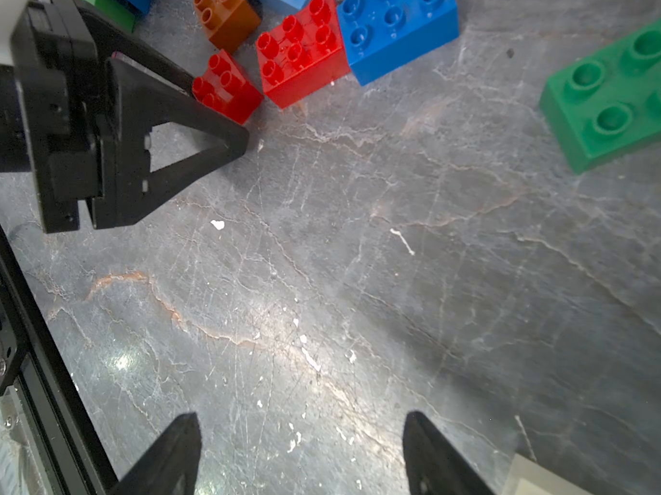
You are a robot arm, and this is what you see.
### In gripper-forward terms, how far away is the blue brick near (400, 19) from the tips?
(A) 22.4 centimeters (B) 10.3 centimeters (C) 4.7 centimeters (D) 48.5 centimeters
(B) 10.3 centimeters

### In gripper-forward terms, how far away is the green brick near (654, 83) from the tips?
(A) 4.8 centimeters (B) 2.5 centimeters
(A) 4.8 centimeters

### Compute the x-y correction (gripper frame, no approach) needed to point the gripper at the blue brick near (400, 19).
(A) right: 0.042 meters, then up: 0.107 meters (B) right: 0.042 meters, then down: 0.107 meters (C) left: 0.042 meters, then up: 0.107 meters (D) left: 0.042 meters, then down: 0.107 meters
(A) right: 0.042 meters, then up: 0.107 meters

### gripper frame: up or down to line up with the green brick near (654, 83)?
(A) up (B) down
(A) up

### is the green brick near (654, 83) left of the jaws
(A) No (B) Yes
(A) No

